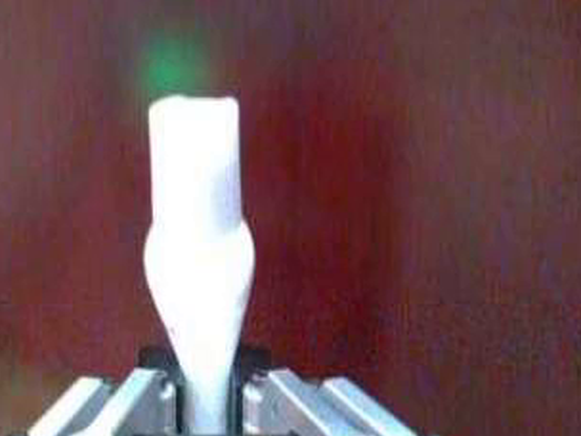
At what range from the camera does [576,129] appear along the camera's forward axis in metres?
0.412

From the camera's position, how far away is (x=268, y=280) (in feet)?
1.663

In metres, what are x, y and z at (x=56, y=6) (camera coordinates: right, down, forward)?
(-0.165, -0.112, 0.415)

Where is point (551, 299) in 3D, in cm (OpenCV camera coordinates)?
(17.6, 4.1, 47.6)

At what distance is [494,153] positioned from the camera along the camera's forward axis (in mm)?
427

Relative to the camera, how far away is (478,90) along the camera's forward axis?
408 mm

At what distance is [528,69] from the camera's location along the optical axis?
0.397 metres

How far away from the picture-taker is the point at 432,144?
429 mm

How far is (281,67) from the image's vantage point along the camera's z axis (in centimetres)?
41.6

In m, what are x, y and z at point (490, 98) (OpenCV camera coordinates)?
(0.120, -0.056, 0.409)

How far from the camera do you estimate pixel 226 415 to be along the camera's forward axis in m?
0.197

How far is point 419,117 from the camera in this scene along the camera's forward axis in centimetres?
42.1
